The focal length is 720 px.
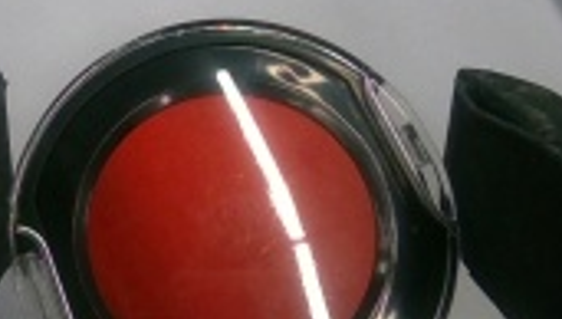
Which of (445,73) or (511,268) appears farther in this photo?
(445,73)

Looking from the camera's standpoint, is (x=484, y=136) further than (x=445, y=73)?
No

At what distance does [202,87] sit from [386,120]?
24 millimetres

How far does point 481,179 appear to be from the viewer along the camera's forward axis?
9.3cm

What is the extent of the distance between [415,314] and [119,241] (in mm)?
36

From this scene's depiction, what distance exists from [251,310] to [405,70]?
6.8 cm

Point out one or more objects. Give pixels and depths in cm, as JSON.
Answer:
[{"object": "red button", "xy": [234, 241], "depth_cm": 8.7}]

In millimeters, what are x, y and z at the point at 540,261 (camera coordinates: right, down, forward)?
(28, 11, 84)

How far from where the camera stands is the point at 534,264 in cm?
8.5

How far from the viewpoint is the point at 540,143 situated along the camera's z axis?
82 mm

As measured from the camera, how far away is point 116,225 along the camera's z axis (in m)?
0.087

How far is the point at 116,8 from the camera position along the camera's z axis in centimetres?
13.6

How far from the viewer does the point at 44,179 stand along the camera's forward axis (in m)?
0.088

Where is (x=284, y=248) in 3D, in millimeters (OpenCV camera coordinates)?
(0, 11, 87)

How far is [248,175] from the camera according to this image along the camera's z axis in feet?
0.293

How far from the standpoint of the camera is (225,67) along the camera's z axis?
9.4 cm
